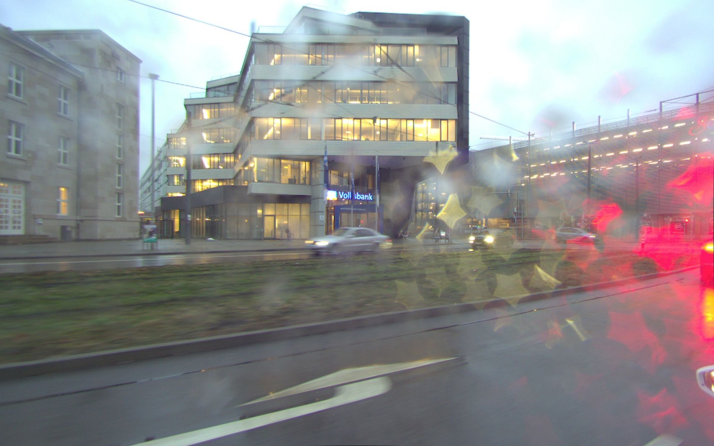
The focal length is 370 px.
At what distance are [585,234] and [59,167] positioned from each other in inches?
1790

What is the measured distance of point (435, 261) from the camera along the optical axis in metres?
14.3

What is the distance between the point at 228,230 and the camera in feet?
130

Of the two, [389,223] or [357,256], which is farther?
[389,223]

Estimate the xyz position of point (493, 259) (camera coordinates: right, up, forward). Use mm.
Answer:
(5555, -1334, 15218)

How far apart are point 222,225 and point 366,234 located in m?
24.6

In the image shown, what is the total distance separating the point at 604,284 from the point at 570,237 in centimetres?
3190

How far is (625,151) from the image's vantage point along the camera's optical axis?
75.2 m

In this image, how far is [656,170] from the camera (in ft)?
232

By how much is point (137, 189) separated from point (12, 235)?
11768 mm

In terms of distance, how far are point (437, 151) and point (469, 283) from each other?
3025 cm

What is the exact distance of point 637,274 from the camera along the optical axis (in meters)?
10.9

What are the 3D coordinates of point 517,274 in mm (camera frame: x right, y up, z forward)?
(4258, -1279, 9899)

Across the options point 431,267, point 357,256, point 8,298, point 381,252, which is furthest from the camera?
point 381,252

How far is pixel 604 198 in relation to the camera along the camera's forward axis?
78397 millimetres

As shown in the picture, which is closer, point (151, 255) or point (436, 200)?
point (151, 255)

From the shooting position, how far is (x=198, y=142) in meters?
55.0

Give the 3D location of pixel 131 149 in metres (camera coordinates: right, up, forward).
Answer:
(-19.96, 6.43, 32.06)

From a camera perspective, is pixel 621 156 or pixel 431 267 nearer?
pixel 431 267

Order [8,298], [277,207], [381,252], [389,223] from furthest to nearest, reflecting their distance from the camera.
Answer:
1. [389,223]
2. [277,207]
3. [381,252]
4. [8,298]

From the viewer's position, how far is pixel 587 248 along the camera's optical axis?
21929 millimetres

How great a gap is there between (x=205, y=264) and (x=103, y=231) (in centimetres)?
2165

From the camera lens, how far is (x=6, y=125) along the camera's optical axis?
22619 mm
